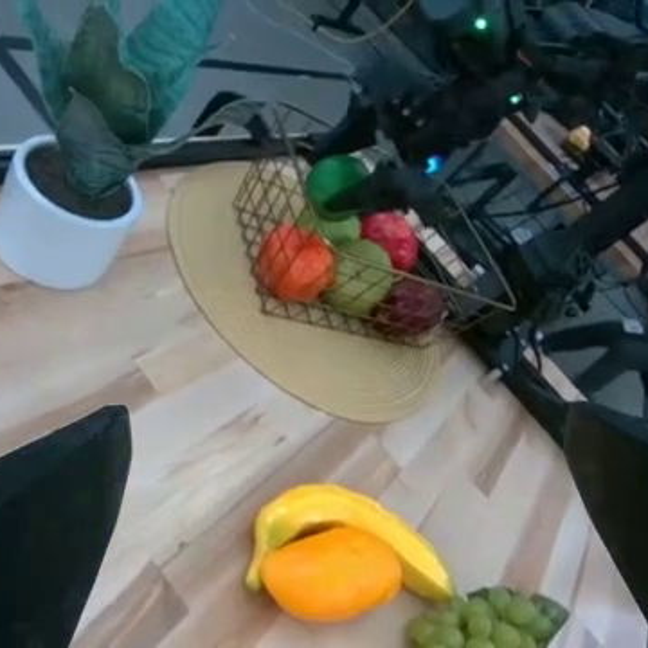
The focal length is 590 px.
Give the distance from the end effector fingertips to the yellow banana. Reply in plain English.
It's 33.8 cm.
